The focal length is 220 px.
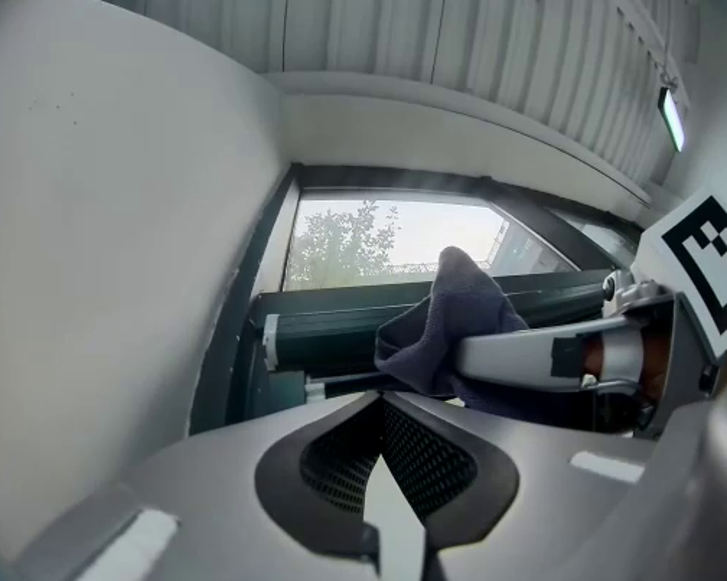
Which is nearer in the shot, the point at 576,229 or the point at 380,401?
the point at 380,401

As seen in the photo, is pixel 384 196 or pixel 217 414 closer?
pixel 217 414

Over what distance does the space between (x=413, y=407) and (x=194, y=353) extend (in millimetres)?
189

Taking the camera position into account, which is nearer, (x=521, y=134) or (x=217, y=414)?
(x=217, y=414)

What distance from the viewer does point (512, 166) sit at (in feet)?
3.08

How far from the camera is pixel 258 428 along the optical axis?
0.07m

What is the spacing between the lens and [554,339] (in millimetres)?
83

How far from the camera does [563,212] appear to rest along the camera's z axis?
110.8 centimetres

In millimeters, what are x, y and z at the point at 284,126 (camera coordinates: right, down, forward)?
(-310, -632, 701)

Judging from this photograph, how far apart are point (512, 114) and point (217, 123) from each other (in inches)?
49.53

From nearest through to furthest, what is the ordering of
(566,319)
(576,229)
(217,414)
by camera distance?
(217,414)
(566,319)
(576,229)

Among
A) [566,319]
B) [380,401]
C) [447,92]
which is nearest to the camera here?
[380,401]

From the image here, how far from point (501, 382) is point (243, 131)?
0.45m

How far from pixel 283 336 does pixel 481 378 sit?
15.7 centimetres

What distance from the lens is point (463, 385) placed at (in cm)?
12.4

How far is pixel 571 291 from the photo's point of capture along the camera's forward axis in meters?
0.25

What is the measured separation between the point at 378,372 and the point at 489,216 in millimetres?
1042

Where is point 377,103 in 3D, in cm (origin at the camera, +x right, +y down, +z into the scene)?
(4.4, -73.9, 69.9)

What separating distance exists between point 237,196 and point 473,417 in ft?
1.21

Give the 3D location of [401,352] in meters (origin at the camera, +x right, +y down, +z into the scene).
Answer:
(0.025, 0.041, 0.137)

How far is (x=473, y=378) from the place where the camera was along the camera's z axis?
11.9 cm

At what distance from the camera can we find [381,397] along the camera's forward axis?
0.10 metres

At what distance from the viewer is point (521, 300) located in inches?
9.26
